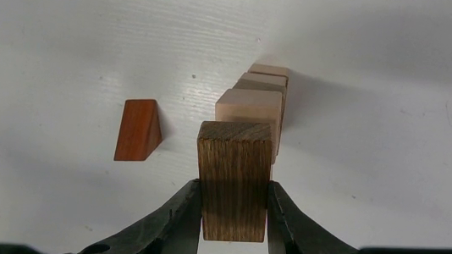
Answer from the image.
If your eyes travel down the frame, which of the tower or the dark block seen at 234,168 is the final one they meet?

The dark block

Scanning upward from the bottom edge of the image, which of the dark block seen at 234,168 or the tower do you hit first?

The dark block

